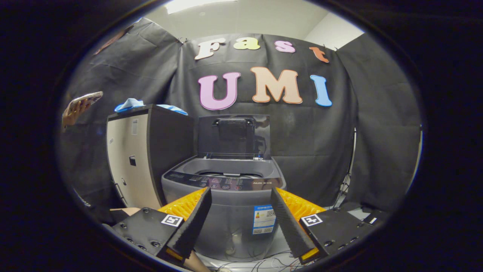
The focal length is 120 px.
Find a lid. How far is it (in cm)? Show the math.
Location: (234, 134)
Opposite edges: (198, 136), (269, 137)
Apparent size = √((269 - 198)² + (137 - 136)²) = 71 px
Real size ≈ 33.7 cm
Depth = focal length · real size / apparent size = 120 · 33.7 / 71 = 57.0 cm
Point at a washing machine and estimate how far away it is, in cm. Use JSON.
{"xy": [234, 167], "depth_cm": 52.4}
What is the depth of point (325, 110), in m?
0.688
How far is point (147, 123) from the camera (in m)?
0.273
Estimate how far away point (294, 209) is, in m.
0.088
